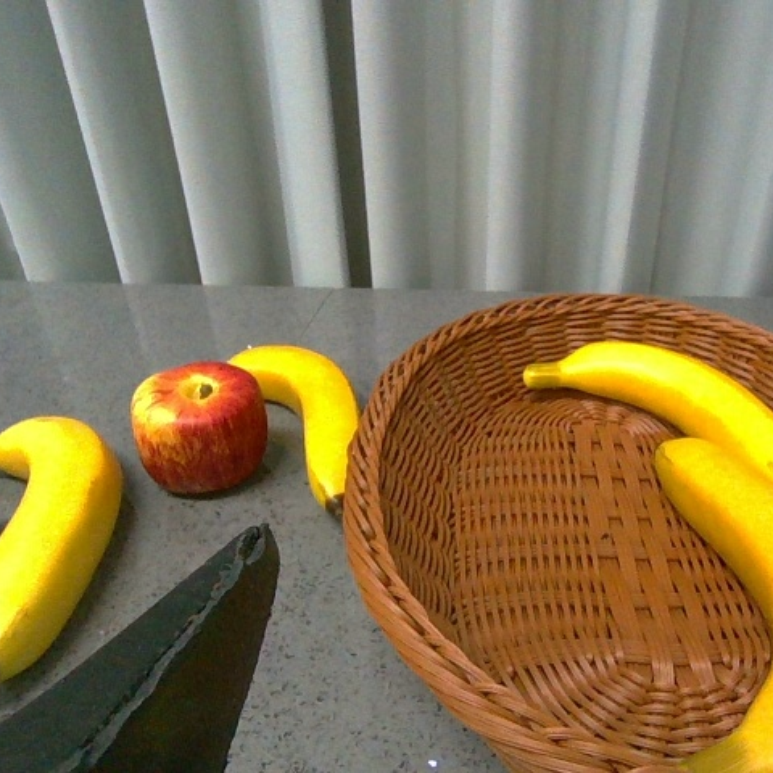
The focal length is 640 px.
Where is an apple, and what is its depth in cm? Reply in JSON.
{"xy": [197, 411], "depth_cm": 33.8}
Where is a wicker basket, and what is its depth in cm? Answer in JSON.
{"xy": [530, 570], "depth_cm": 29.5}
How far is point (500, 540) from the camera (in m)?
0.312
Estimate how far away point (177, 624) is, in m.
0.075
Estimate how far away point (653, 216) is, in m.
0.622
